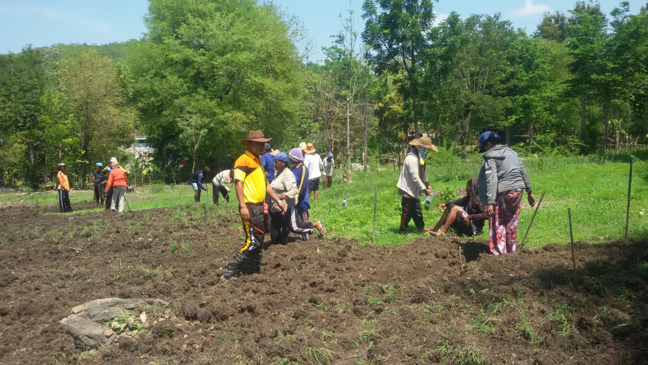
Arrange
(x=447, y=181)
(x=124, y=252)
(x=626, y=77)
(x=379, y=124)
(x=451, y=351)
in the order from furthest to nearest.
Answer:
1. (x=379, y=124)
2. (x=626, y=77)
3. (x=447, y=181)
4. (x=124, y=252)
5. (x=451, y=351)

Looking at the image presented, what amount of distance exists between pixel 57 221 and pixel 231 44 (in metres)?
21.9

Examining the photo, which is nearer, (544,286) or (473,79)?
(544,286)

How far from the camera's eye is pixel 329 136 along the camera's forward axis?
3353 centimetres

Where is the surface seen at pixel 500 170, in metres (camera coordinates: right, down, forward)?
(2.33, -0.16, 6.25)

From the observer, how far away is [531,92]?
38.7 meters

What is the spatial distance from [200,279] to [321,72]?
36.1 m

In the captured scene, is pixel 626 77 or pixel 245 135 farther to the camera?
pixel 245 135

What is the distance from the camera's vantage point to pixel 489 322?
14.4 ft

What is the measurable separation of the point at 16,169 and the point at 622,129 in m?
36.1

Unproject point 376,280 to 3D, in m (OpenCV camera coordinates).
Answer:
(0.65, 1.20, 5.84)

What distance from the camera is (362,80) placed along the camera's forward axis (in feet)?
77.3

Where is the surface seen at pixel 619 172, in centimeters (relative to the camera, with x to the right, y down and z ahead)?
(837, -28, 1341)

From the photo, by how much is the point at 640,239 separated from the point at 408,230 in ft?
11.8

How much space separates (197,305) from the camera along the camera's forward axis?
5238 millimetres

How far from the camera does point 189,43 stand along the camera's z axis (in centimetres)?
3209

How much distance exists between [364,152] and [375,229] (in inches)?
893

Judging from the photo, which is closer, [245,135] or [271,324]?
[271,324]

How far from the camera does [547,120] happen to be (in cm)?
3994

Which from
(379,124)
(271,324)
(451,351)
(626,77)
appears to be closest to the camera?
(451,351)

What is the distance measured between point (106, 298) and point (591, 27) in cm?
2291

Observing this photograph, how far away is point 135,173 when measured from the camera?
101ft

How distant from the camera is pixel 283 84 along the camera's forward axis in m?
33.7
